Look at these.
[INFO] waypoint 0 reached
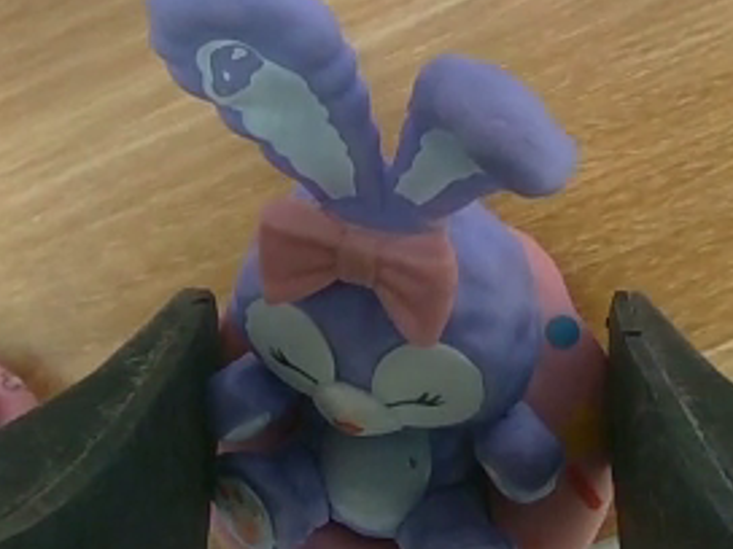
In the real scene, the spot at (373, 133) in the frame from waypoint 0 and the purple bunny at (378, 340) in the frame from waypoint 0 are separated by 0.024 m, point to point.
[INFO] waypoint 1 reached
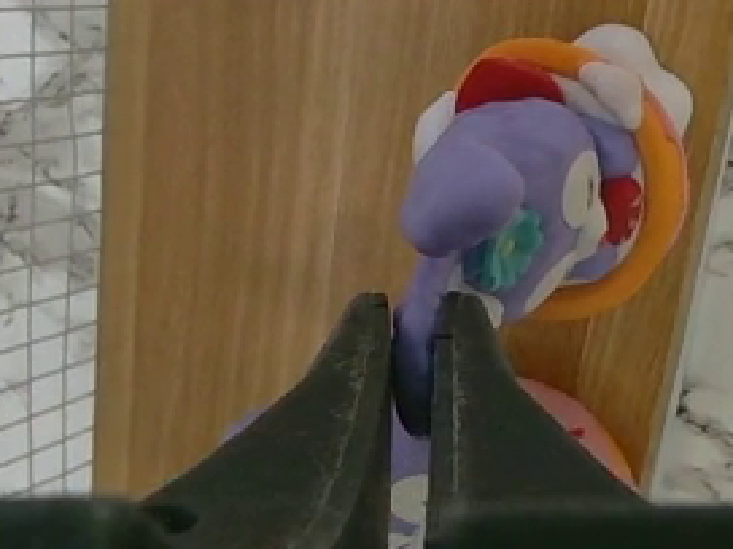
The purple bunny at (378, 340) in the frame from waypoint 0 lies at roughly 0.117 m from the camera.
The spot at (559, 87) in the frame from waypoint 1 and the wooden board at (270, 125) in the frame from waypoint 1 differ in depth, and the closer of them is the spot at (559, 87) in the frame from waypoint 1.
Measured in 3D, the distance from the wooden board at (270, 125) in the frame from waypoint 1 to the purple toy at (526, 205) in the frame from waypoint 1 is 0.144 m.
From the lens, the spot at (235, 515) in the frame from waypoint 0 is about 0.133 m away.
